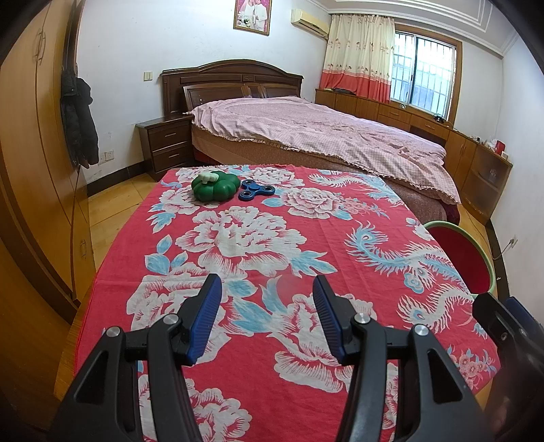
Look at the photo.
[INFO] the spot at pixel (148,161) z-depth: 1.56 meters
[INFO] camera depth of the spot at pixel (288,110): 1.84 meters
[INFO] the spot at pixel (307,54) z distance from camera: 2.43 meters
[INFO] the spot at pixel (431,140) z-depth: 2.10 meters
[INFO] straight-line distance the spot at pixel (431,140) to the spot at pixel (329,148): 2.42 meters
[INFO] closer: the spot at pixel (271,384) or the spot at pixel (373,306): the spot at pixel (271,384)
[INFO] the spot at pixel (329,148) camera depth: 0.94 meters
